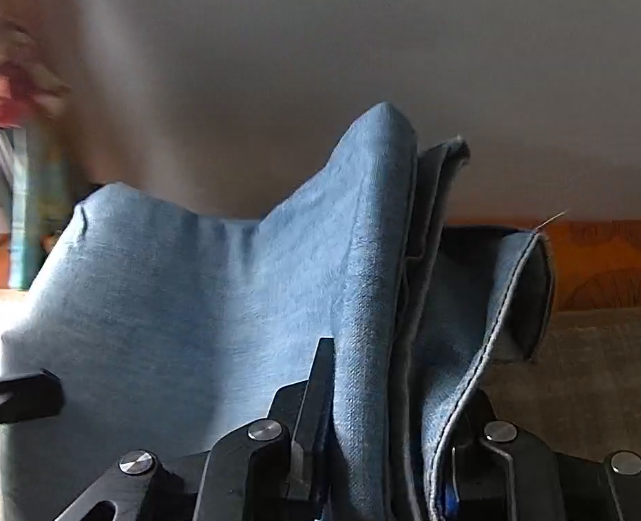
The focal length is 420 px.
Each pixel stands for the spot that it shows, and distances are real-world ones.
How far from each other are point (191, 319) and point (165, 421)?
48 millimetres

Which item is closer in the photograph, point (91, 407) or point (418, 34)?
point (91, 407)

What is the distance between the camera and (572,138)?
8.80 inches

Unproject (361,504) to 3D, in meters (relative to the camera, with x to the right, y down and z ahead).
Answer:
(0.007, 0.048, 0.073)

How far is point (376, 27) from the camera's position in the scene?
20.2 cm

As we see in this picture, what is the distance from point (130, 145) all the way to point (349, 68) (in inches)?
6.65

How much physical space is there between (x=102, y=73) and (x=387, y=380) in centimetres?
27.1

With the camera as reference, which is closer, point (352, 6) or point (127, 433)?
point (127, 433)

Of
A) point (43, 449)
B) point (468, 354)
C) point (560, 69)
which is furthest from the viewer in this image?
point (560, 69)

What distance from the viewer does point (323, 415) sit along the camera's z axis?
8.7cm

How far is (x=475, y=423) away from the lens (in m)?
0.08

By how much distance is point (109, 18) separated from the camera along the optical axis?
21.4cm

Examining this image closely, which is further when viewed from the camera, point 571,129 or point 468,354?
point 571,129

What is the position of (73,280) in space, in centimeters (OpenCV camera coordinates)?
(-12.8, 1.1, 19.2)

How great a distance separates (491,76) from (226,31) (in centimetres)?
15.5

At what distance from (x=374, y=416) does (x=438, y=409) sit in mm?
13

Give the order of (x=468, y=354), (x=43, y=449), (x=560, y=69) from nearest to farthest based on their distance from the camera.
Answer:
(x=468, y=354), (x=43, y=449), (x=560, y=69)

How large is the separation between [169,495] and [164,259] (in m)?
0.15

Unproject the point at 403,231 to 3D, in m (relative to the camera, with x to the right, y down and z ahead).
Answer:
(0.020, -0.007, 0.099)

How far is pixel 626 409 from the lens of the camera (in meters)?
0.17

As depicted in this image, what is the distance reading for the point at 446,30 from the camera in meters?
0.20

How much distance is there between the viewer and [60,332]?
6.96 inches

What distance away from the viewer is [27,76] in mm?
181
